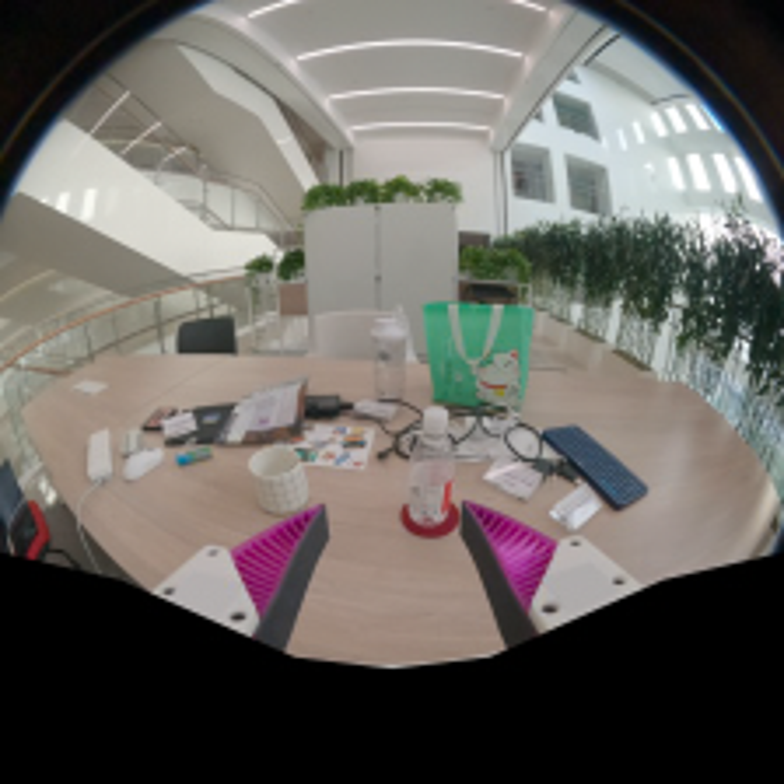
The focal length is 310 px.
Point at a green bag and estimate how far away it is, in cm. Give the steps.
Location: (477, 355)
Opposite edges: (428, 353), (526, 353)
Span in the image = 526 - 428 = 98 px
Actual span ~ 23.5 cm
Distance from the camera = focal length * actual span / span in the image = 310 * 23.5 / 98 = 74.3 cm
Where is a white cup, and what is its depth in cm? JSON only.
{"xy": [281, 484], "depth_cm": 39.6}
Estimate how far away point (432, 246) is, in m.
2.646
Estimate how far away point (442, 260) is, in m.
2.693
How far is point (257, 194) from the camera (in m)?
4.762
